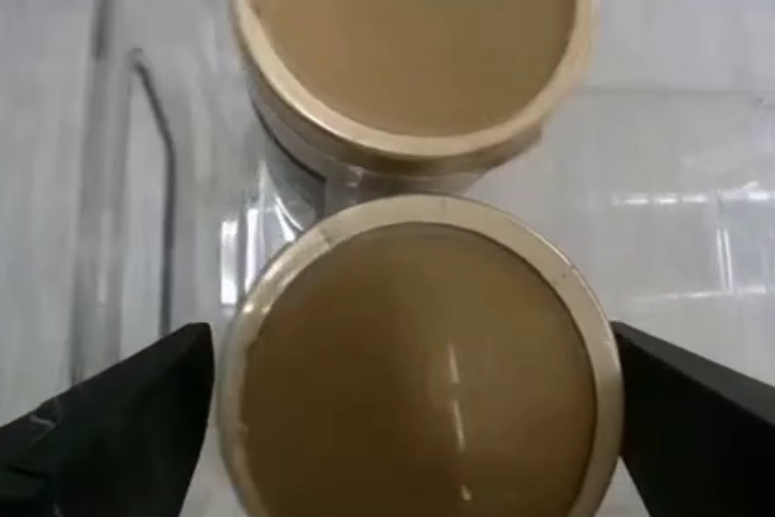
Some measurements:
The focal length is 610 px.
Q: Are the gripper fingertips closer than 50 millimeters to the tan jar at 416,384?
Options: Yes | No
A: Yes
